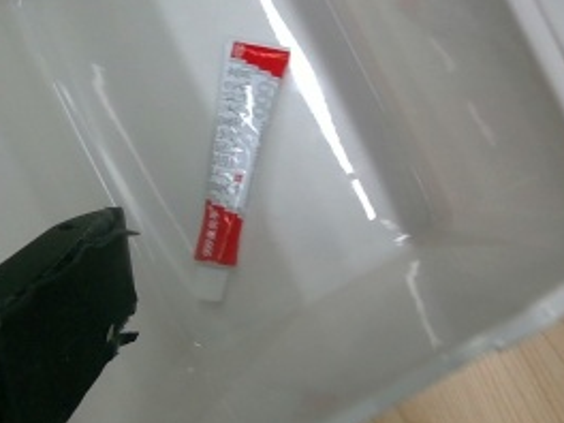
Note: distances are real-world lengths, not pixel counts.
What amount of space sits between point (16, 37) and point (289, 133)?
0.14 metres

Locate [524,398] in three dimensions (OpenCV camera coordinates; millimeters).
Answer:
(133, 103, 247)

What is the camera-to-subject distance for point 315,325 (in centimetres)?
21.6

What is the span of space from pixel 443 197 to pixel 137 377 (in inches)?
6.87

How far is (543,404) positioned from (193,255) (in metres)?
0.21

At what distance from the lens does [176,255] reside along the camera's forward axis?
0.25 m

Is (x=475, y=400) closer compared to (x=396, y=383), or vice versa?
(x=396, y=383)

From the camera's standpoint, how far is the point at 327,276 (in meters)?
0.24

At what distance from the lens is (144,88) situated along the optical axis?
0.811ft

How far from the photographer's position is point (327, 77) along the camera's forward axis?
0.804 ft

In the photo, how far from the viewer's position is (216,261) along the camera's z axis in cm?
24.5

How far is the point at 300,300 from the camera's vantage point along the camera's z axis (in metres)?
0.24

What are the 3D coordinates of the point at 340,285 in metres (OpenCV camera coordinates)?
(0.031, 0.038, 0.243)

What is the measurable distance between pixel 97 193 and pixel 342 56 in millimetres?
146

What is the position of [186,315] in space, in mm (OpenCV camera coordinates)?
(-48, 53, 246)

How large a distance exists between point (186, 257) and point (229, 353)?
0.175ft

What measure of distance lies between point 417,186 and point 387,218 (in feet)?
0.08

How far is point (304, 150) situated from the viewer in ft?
0.81

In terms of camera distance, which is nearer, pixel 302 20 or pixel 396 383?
pixel 396 383

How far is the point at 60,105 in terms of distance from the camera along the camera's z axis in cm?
24.6

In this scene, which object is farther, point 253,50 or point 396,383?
point 253,50
